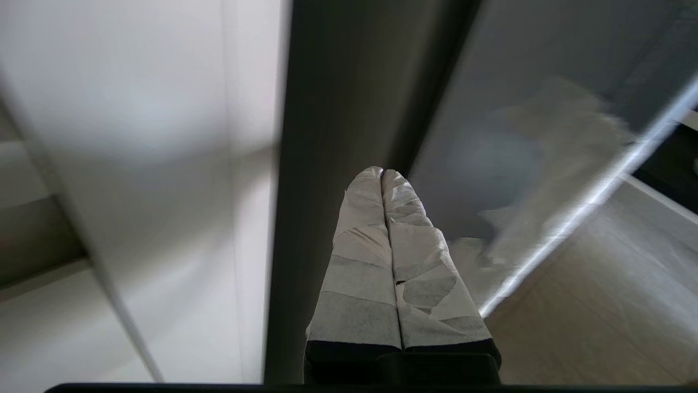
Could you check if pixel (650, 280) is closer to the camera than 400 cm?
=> Yes.
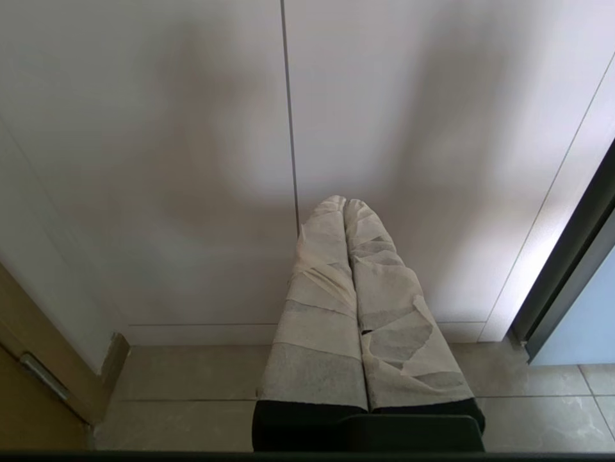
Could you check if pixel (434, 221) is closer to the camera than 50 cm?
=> No.
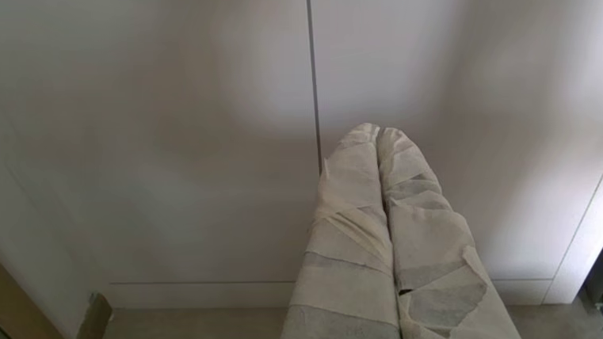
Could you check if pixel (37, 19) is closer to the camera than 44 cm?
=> No.
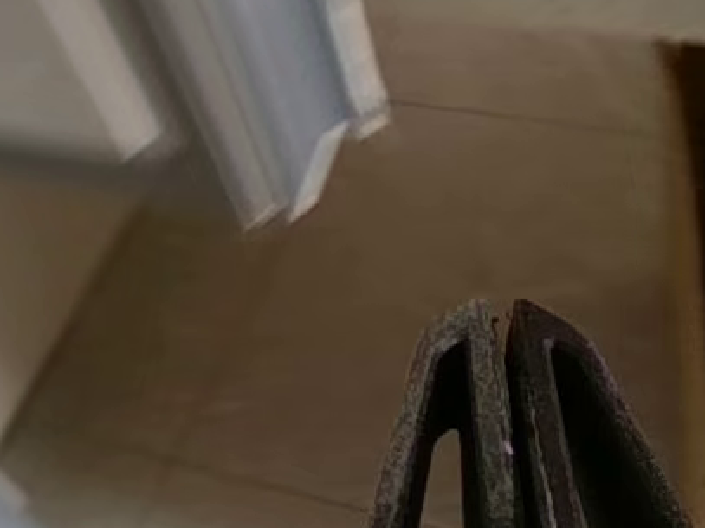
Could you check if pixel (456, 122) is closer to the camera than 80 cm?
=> No.
